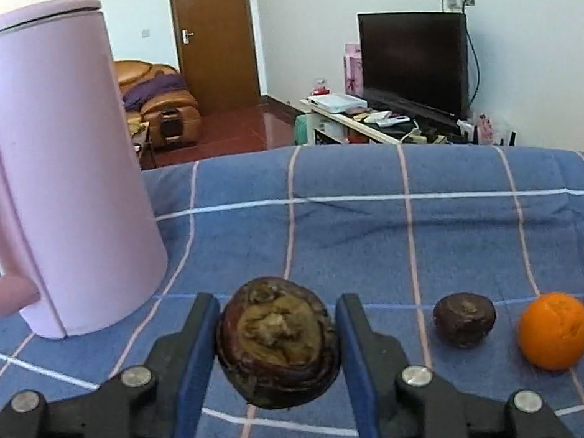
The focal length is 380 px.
What's the grasp width for the dark fruit at 275,337?
(1) 0.02 m
(2) 0.03 m
(2)
Would you say the tall pink jug at 26,81 or the black television at 413,53 is farther from the camera?
(1) the black television
(2) the tall pink jug
(1)
